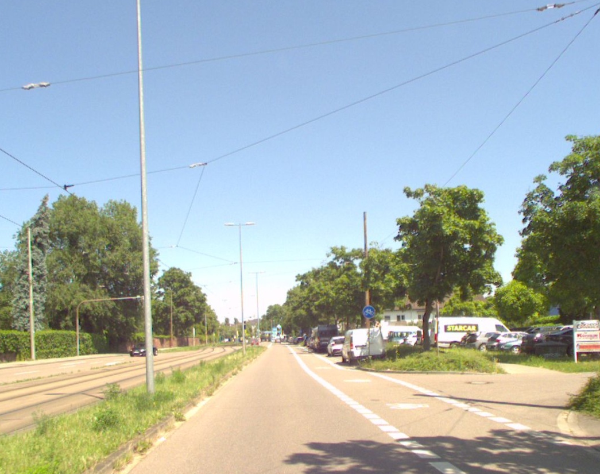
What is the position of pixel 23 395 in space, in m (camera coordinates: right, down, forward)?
(-8.57, 4.81, 16.19)

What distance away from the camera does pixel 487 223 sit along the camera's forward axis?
2356 centimetres

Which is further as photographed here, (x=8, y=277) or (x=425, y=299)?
(x=8, y=277)

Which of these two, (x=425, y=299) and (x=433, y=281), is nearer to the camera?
(x=433, y=281)

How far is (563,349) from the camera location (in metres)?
26.3

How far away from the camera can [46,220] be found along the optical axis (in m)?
50.8

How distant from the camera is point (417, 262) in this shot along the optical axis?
2761 centimetres

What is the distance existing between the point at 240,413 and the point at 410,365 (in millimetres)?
13142

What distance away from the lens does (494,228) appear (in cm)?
2424

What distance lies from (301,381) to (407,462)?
39.5 feet

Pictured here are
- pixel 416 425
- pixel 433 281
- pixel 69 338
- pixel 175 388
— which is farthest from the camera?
pixel 69 338

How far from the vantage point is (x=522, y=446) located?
7.57 meters

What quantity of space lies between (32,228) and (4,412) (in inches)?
1656

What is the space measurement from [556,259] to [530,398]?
16.5 metres

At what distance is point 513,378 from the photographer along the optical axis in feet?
59.0

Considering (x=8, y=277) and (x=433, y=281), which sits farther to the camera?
(x=8, y=277)

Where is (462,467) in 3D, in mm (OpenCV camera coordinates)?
(1897, 2655, 6290)

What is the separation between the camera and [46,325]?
2157 inches

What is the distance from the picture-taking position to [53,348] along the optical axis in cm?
4720

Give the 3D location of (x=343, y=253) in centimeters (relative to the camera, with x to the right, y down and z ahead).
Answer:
(376, 162, 5042)

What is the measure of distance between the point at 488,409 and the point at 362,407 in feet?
8.33

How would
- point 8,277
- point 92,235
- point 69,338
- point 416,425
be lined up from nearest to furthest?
1. point 416,425
2. point 69,338
3. point 8,277
4. point 92,235

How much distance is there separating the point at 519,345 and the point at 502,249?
1198cm
